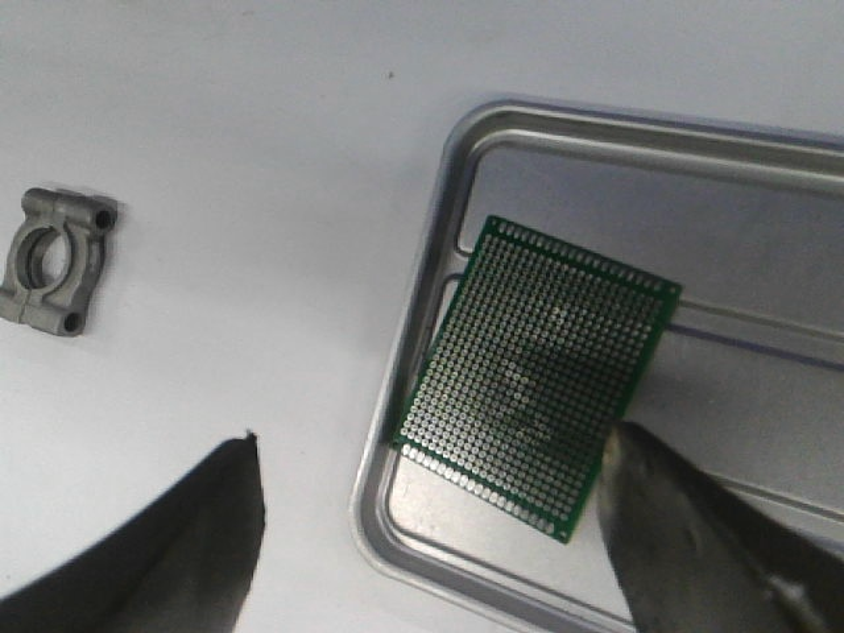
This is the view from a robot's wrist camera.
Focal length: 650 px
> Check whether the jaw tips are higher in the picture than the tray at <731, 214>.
No.
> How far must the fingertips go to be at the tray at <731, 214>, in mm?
The tray at <731, 214> is 123 millimetres away.
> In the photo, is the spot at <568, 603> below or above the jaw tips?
In the photo, the spot at <568, 603> is below the jaw tips.
